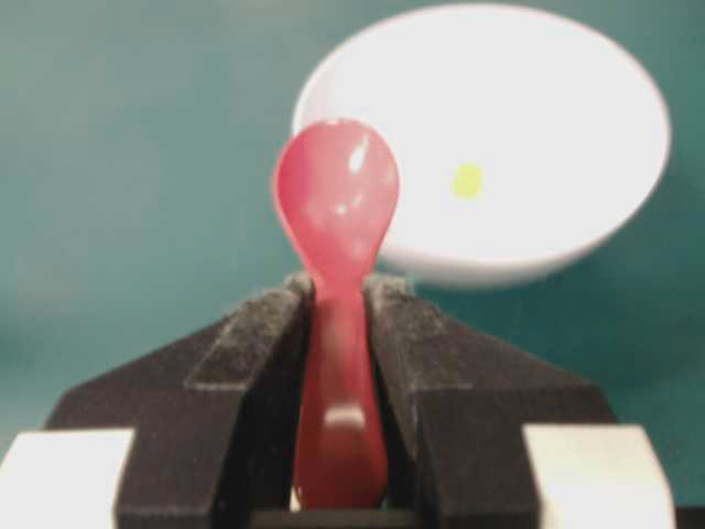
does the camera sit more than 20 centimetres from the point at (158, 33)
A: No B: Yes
B: Yes
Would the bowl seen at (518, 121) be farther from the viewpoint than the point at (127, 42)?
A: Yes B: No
B: No
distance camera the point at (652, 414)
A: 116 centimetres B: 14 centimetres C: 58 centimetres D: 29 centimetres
D: 29 centimetres
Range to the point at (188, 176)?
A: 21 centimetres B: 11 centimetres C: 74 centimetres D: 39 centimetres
D: 39 centimetres
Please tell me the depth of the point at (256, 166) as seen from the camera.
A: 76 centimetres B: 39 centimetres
B: 39 centimetres
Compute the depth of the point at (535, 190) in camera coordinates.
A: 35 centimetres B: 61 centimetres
A: 35 centimetres
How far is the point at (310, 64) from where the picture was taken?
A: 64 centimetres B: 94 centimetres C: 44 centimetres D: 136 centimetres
C: 44 centimetres
